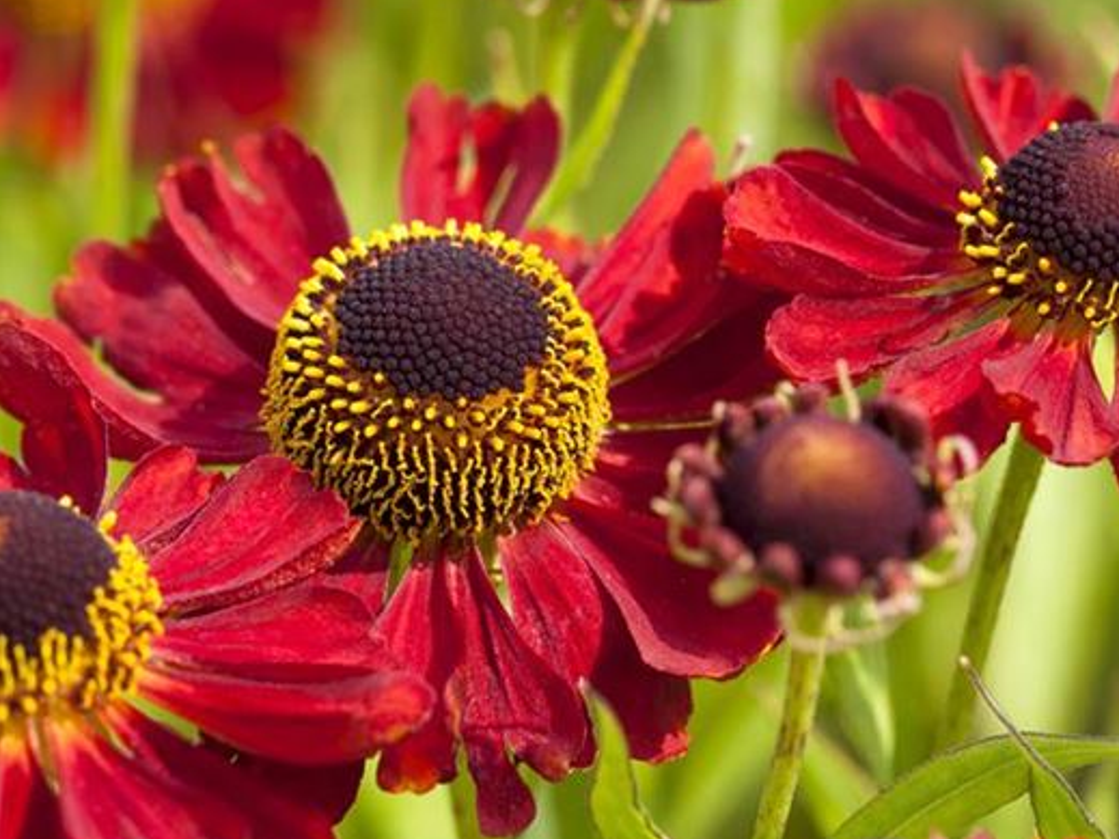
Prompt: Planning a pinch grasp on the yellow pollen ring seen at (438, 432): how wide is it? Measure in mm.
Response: 20

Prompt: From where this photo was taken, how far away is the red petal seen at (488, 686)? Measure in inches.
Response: 9.3

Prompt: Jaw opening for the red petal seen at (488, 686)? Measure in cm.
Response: 1.1

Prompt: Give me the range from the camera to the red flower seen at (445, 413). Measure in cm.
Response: 23.9

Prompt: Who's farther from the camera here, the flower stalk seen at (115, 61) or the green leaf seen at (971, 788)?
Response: flower stalk

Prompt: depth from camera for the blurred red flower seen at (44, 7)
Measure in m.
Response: 0.433

